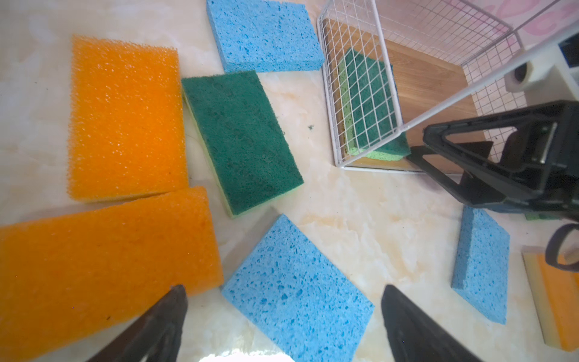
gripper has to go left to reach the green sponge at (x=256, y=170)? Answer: Yes
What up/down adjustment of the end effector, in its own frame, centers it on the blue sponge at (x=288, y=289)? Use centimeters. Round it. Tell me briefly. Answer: Move the gripper 6 centimeters down.
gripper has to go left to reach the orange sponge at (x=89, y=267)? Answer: Yes
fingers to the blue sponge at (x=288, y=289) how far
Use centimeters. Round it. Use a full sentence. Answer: From the fingertips, the distance to the blue sponge at (x=288, y=289) comes to 8 centimeters.
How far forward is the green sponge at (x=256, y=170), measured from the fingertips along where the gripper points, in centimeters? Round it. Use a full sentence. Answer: The forward distance from the fingertips along the approach axis to the green sponge at (x=256, y=170) is 10 centimeters.
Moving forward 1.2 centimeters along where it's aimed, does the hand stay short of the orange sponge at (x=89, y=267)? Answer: Yes
